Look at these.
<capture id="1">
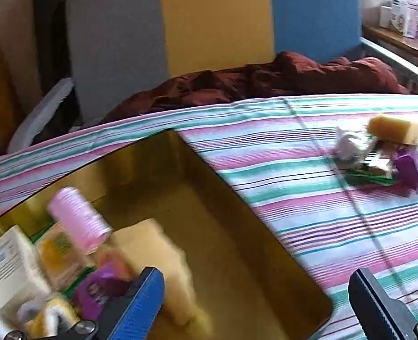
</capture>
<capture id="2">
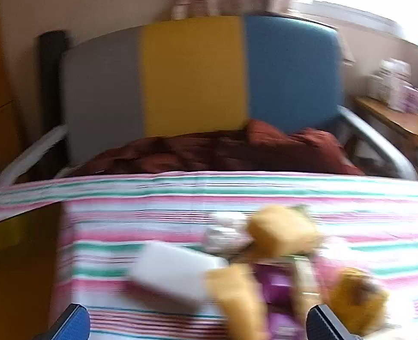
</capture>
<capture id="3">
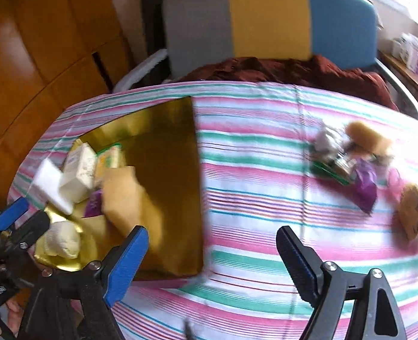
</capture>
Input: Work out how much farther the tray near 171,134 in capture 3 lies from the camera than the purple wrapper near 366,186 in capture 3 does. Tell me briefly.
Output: 6.3 inches farther.
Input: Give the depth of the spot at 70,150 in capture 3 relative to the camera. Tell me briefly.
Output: Somewhere near 12.0 inches.
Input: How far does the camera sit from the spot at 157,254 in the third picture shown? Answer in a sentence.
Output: The depth is 7.8 inches.
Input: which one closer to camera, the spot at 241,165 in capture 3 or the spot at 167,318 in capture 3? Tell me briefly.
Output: The spot at 167,318 in capture 3.
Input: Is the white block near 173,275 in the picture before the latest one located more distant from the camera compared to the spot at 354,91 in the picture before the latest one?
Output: no
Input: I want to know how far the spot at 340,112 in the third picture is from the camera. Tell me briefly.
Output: Maybe 11.7 inches.
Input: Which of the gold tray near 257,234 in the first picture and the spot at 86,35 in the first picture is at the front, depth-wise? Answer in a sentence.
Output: The gold tray near 257,234 in the first picture is nearer.
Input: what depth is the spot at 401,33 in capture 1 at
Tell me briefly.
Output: Around 38.6 inches.
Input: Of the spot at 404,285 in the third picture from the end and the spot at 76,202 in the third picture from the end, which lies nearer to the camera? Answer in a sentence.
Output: It looks like the spot at 404,285 in the third picture from the end is nearer.
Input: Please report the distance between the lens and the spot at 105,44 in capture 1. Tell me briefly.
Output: Somewhere near 34.9 inches.
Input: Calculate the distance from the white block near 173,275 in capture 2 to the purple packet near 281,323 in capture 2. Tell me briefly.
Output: About 4.7 inches, straight-line.
